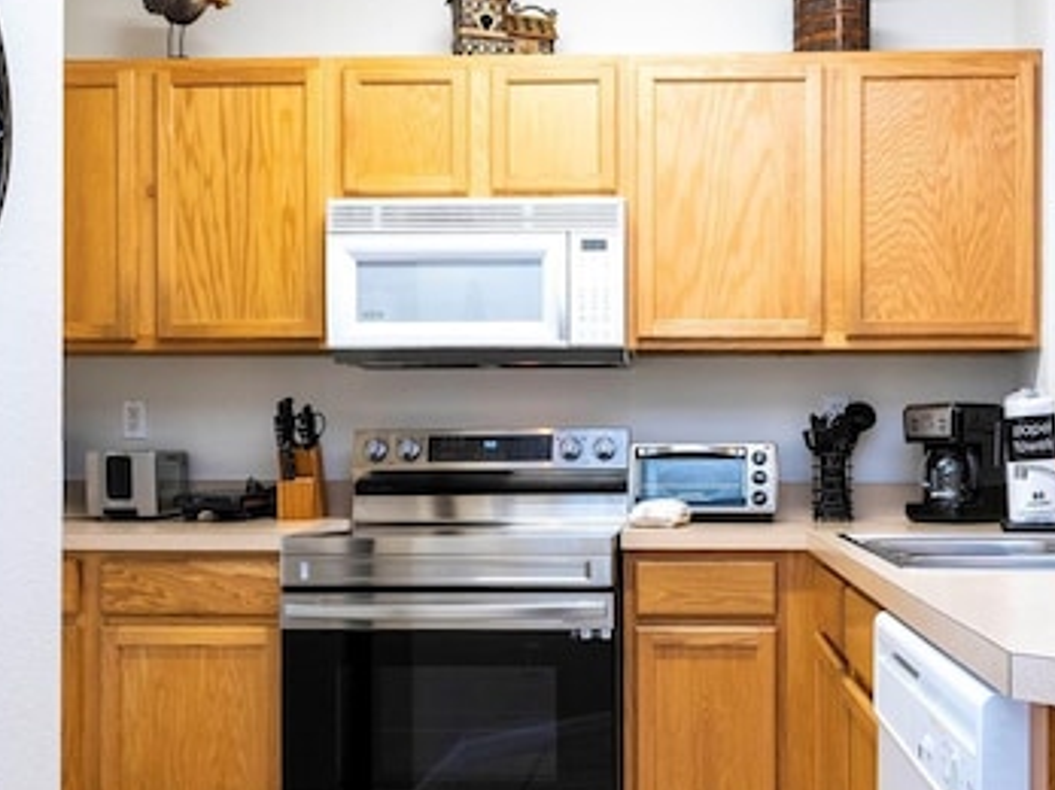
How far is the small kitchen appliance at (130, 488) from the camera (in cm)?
313.5
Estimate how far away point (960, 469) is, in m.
2.955
